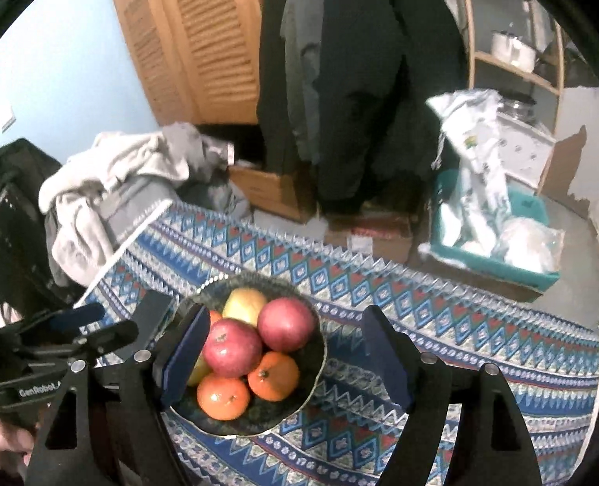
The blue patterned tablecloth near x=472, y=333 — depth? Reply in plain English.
The range from the camera to the blue patterned tablecloth near x=472, y=333 is 278 millimeters.
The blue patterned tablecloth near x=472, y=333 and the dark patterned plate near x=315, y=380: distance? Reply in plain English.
The blue patterned tablecloth near x=472, y=333 and the dark patterned plate near x=315, y=380 are 246 millimeters apart.
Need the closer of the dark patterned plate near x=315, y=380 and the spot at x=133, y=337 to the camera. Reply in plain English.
Of the dark patterned plate near x=315, y=380 and the spot at x=133, y=337, the lower depth value goes to the spot at x=133, y=337.
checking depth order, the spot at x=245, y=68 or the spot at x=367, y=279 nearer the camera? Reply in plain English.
Between the spot at x=367, y=279 and the spot at x=245, y=68, the nearer to the camera turns out to be the spot at x=367, y=279.
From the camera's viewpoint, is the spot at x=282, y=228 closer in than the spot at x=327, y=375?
no
